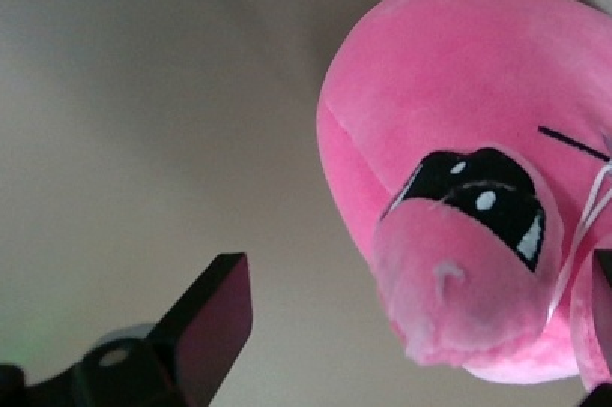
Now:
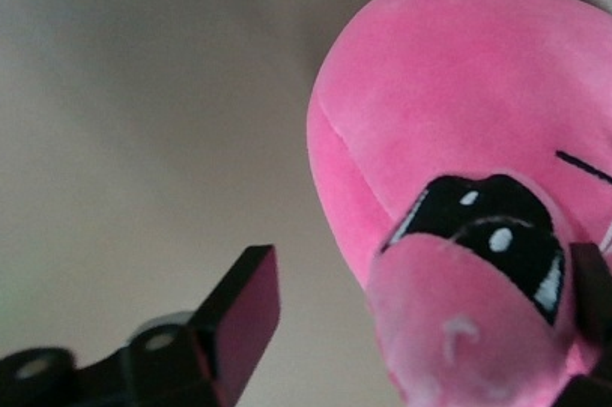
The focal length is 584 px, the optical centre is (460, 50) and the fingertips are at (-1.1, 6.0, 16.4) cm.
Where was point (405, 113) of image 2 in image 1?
[401, 101]
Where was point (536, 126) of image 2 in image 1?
[519, 106]
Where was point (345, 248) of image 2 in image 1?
[353, 230]
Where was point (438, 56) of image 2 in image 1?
[429, 49]
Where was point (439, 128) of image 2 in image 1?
[432, 112]
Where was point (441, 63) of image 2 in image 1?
[431, 55]
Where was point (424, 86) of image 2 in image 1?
[417, 76]
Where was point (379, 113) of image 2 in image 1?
[378, 104]
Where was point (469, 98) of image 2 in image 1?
[458, 84]
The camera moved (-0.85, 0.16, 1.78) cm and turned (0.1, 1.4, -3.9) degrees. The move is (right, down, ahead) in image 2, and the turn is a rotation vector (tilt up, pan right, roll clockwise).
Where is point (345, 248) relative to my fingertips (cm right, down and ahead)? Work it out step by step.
In image 1: (353, 230)
Lens distortion: too large to triangulate
Depth by eye ~ 20.7 cm
Right of the camera = (x - centre x) * depth / focal length = (345 - 460) * 20.7 / 584 = -4.1 cm
Down from the camera = (y - centre y) * depth / focal length = (248 - 50) * 20.7 / 584 = 7.0 cm
From the fingertips = (right, down, depth) - fingertips = (-4.1, 7.0, 20.7) - (-1.1, 6.0, 16.4) = (-3.0, 1.0, 4.3) cm
Between the fingers? no
